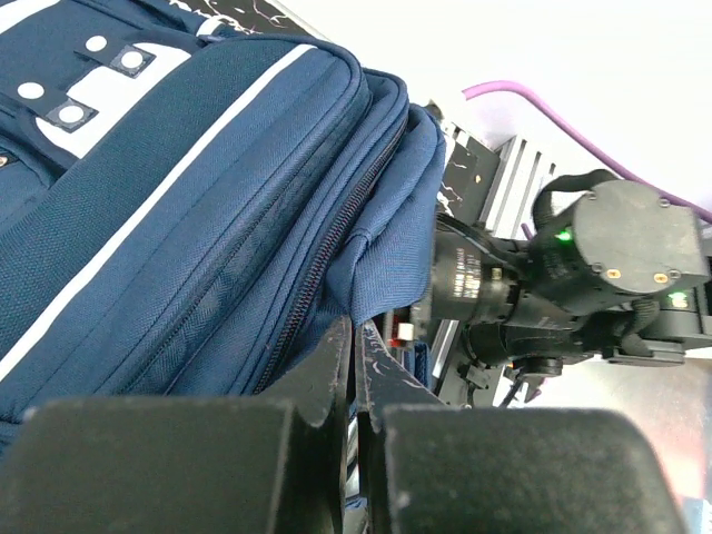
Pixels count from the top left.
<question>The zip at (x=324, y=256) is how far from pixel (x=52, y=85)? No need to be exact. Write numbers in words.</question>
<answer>two hundred seventy millimetres</answer>
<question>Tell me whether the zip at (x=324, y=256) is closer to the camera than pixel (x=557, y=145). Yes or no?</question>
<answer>yes</answer>
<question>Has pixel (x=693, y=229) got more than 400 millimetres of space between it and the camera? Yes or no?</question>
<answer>no</answer>
